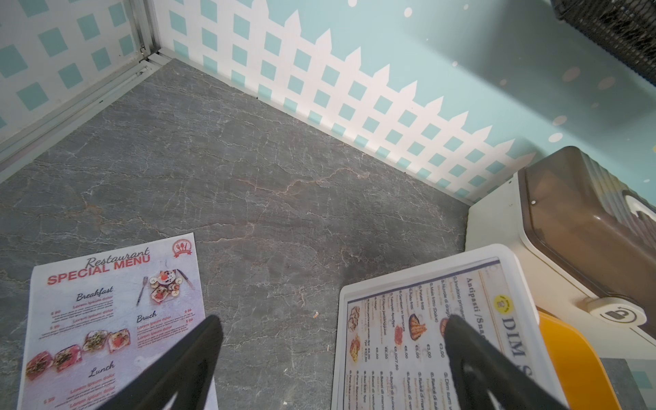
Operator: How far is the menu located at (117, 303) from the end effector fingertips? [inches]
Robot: 10.7 inches.
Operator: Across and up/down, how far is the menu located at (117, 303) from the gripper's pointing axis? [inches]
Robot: Left: 8.8 inches, down: 4.4 inches.
